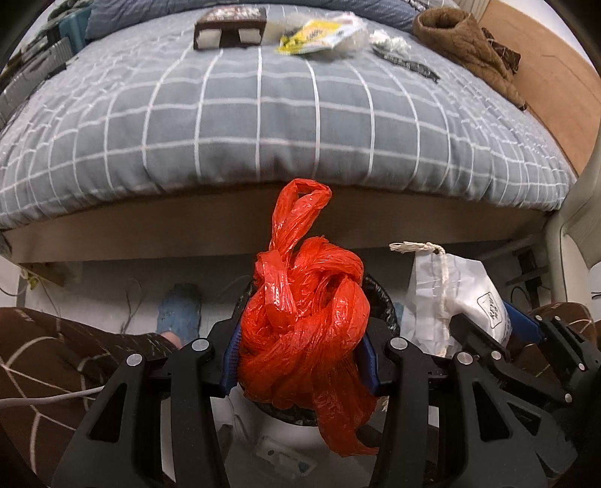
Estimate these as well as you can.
farther from lens, the knotted red plastic bag at [304, 338] or point [214, 302]: point [214, 302]
farther from viewpoint point [169, 180] vs point [240, 408]: point [240, 408]
measured distance the knotted red plastic bag at [304, 338] to the checked bedspread at [262, 124]: 6in
lens-to-checked bedspread at [262, 124] distance: 6in
depth of point [385, 112]: 7in
nearer to lens (point [423, 367] / point [136, 329]): point [423, 367]
point [388, 117] z-depth: 7in
estimated 3D distance, point [240, 408] to point [385, 112]: 26in
